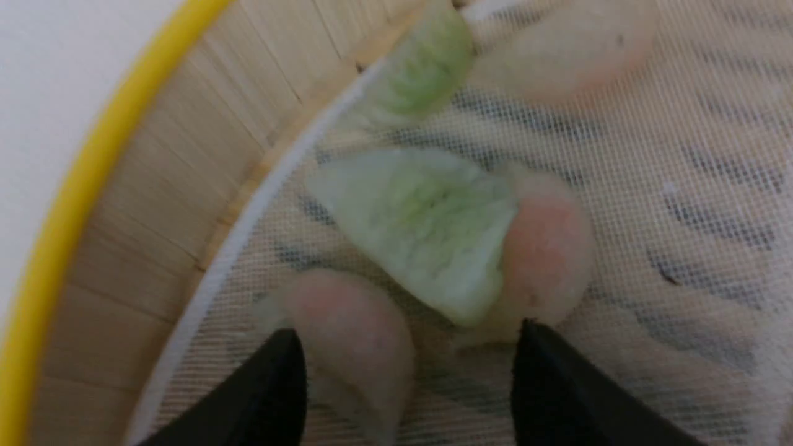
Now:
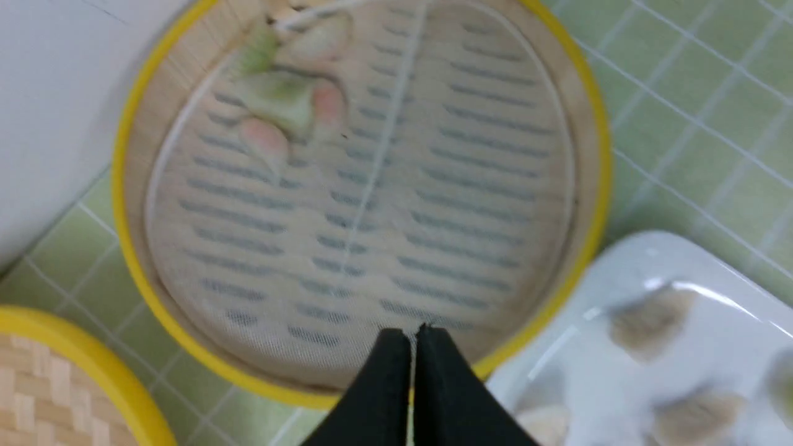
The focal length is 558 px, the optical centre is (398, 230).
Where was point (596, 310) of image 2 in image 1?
out of view
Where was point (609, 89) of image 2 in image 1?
out of view
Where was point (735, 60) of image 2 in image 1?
out of view
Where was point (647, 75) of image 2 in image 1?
out of view
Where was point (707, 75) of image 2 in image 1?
out of view
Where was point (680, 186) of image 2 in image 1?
out of view
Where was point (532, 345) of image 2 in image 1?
out of view
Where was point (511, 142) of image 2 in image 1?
out of view
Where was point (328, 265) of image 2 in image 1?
out of view
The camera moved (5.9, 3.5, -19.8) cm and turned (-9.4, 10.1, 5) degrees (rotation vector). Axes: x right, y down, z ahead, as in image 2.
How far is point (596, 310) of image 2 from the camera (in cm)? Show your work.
Same point in image 1: out of view, so can't triangulate
Depth ~ 32.1 cm
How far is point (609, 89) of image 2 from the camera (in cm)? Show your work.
Same point in image 1: out of view, so can't triangulate
Depth ~ 36.0 cm
